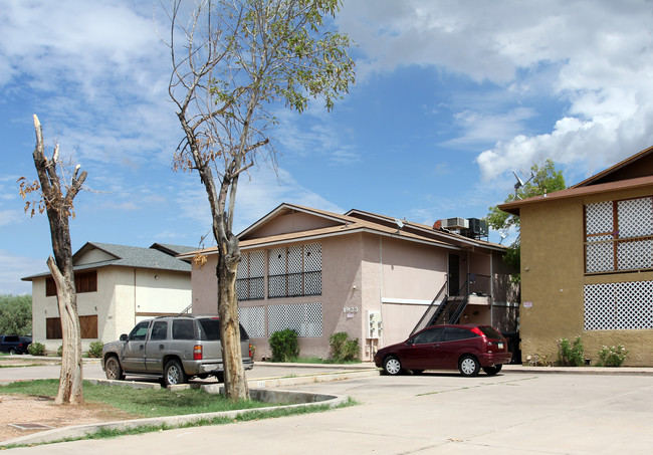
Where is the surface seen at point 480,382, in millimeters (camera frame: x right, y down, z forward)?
(3754, 3766, 16297)

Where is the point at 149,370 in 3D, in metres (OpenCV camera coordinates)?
(-4.34, 3.49, 16.39)

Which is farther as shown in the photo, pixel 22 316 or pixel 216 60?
pixel 22 316

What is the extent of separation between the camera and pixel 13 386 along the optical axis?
1608 cm

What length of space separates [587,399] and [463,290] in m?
18.5

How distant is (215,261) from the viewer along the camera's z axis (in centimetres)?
3234

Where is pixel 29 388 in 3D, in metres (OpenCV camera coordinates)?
(-6.80, 3.68, 15.33)

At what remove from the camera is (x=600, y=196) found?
2114cm

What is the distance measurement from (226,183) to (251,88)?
2019mm

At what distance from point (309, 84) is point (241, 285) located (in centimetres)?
1918

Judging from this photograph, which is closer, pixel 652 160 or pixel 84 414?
pixel 84 414

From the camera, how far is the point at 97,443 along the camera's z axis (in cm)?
825

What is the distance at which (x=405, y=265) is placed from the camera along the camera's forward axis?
27844 mm

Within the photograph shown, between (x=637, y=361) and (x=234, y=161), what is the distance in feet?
47.1

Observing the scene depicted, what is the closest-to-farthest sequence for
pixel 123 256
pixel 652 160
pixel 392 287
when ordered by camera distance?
pixel 652 160 → pixel 392 287 → pixel 123 256

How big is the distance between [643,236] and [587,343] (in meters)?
3.71

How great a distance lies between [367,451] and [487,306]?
904 inches

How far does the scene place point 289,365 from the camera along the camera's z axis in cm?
2567

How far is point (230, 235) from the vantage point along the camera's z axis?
475 inches

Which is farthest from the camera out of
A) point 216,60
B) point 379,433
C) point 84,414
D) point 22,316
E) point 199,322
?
point 22,316

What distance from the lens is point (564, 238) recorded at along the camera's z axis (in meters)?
21.8

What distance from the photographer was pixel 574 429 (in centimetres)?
874

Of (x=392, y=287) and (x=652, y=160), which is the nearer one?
(x=652, y=160)
